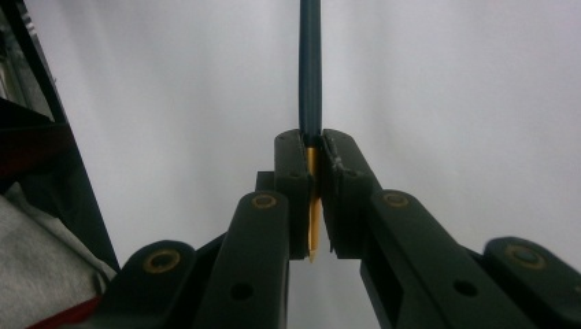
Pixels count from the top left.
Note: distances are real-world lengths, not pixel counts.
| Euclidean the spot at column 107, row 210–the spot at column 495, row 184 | 20 centimeters. |
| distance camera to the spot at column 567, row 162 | 12 centimeters. |
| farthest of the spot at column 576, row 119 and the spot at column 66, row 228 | The spot at column 66, row 228. |
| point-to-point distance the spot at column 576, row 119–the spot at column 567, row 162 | 2 centimeters. |
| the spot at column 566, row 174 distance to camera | 12 centimeters. |
